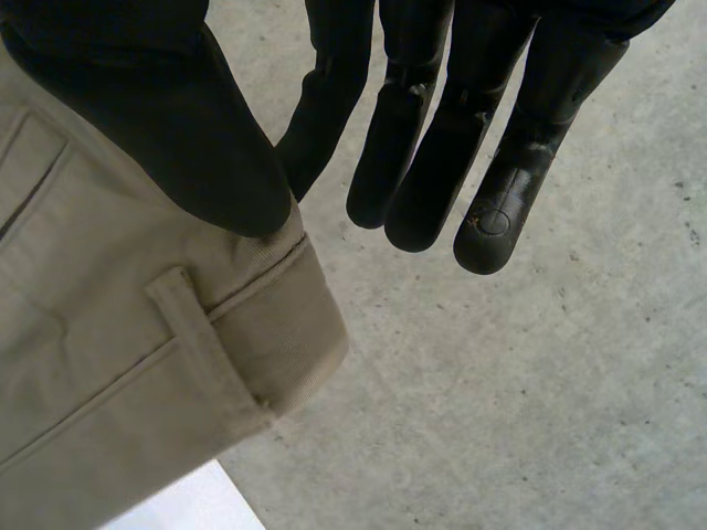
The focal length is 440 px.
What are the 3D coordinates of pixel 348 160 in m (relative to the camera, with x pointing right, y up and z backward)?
(-0.002, 0.163, -0.706)

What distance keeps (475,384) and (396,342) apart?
0.14 meters

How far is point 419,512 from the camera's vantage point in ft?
2.23

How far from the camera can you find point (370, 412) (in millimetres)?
691

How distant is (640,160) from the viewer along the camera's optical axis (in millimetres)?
654

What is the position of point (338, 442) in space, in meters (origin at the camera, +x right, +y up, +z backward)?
(-0.018, -0.290, -0.696)

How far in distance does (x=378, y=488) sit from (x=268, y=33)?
0.77 metres

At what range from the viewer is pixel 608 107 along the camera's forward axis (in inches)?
26.04

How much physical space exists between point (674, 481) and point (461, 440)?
312mm

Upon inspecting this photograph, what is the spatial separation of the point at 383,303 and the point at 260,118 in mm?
368

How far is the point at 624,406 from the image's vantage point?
64.9 centimetres

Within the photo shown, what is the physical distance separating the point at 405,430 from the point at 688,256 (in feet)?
1.64

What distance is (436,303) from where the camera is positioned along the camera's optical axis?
0.68 m

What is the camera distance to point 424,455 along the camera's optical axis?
680mm

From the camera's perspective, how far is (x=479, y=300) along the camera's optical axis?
2.220 feet

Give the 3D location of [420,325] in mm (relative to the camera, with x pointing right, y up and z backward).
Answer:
(111, -100, -686)

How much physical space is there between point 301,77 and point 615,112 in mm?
497

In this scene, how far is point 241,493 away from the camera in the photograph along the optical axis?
71.0 centimetres
